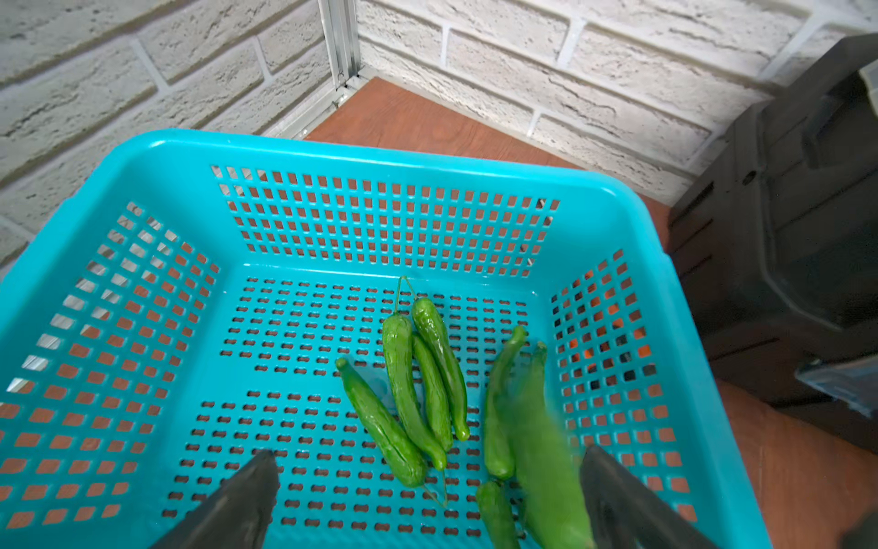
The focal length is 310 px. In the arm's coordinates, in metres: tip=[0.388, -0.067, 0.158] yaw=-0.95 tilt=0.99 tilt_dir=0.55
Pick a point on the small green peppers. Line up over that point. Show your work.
Small green peppers: pixel (404, 379)
Where the gripper would land: (413, 464)
Gap right in the image: about -0.008 m
Gap up in the image: about 0.050 m
Image right, in the arm's axes = (cos(yaw), sin(yaw)) = (cos(-0.95), sin(-0.95)) = (0.582, -0.813)
Image up, in the arm's axes = (-sin(yaw), cos(yaw)) = (0.813, 0.582)
Move = gap right * image right + gap up * image up = -0.008 * (0.582, -0.813) + 0.050 * (0.813, 0.582) = (0.036, 0.036) m
Target = tip + move = (0.388, -0.067) + (0.036, 0.036) = (0.424, -0.031) m
Length of the move = sqrt(0.036^2 + 0.036^2) = 0.051 m
Lined up before moving (within 0.02 m)? 0.051 >= 0.02, so no
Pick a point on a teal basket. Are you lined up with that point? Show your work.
Teal basket: pixel (381, 157)
Where the gripper would land: (413, 464)
Gap right in the image: about -0.032 m
Gap up in the image: about 0.170 m
Image right, in the arm's axes = (cos(yaw), sin(yaw)) = (cos(-0.95), sin(-0.95)) = (0.582, -0.813)
Image up, in the arm's axes = (-sin(yaw), cos(yaw)) = (0.813, 0.582)
Move = gap right * image right + gap up * image up = -0.032 * (0.582, -0.813) + 0.170 * (0.813, 0.582) = (0.120, 0.125) m
Target = tip + move = (0.388, -0.067) + (0.120, 0.125) = (0.508, 0.058) m
Length of the move = sqrt(0.120^2 + 0.125^2) = 0.173 m
Lined up (within 0.02 m)? 0.173 >= 0.02, so no
